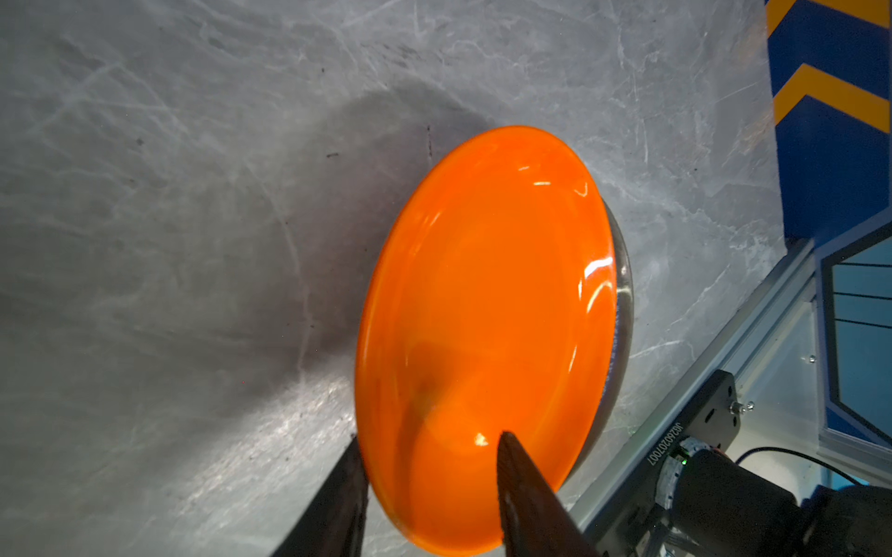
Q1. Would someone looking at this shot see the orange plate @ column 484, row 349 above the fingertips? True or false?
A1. True.

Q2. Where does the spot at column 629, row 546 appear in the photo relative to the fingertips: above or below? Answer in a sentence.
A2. The spot at column 629, row 546 appears below the fingertips in the photo.

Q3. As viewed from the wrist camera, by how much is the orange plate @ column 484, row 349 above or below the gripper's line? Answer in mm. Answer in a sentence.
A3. The orange plate is 9 mm up.

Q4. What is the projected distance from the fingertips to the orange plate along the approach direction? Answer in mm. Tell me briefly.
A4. Close to 34 mm.

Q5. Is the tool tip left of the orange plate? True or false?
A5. true

